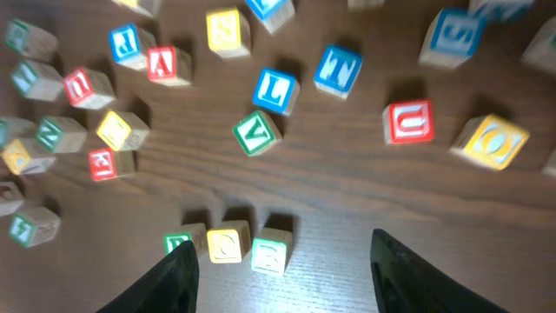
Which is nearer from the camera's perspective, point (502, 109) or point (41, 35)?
point (502, 109)

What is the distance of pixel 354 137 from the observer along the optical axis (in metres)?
0.25

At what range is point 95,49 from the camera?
0.31 metres

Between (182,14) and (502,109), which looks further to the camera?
(182,14)

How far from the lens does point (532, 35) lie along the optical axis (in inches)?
8.50

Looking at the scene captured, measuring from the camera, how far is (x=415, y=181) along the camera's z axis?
240 millimetres

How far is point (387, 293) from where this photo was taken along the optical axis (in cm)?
8.3

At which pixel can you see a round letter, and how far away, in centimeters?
(491,141), 19.9 centimeters

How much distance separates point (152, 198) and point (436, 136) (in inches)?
11.13

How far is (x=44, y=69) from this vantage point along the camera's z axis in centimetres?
30.9

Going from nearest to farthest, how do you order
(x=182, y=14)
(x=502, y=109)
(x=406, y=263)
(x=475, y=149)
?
(x=406, y=263)
(x=475, y=149)
(x=502, y=109)
(x=182, y=14)

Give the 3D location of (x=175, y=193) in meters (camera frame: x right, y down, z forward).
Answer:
(-0.105, 0.040, 0.296)

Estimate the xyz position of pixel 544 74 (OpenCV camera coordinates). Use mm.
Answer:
(207, -62, 215)

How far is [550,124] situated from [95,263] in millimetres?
460

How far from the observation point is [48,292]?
13.58 inches

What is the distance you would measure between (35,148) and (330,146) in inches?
12.76

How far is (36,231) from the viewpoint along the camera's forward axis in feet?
1.02

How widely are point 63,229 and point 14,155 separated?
9.9cm
